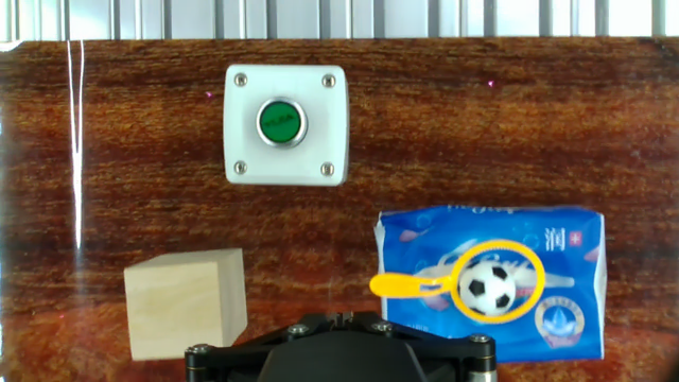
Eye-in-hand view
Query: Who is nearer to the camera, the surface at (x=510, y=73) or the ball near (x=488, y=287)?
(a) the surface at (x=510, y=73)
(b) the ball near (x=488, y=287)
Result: (b) the ball near (x=488, y=287)
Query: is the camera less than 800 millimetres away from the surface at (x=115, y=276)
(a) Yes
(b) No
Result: (a) Yes
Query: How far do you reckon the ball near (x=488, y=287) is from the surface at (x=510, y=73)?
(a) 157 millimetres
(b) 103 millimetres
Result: (a) 157 millimetres
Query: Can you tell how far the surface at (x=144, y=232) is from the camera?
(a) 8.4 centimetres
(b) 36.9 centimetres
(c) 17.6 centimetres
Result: (b) 36.9 centimetres
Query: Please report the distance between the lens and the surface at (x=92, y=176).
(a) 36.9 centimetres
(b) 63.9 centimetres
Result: (a) 36.9 centimetres
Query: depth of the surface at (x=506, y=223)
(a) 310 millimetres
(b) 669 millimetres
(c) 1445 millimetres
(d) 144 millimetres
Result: (a) 310 millimetres
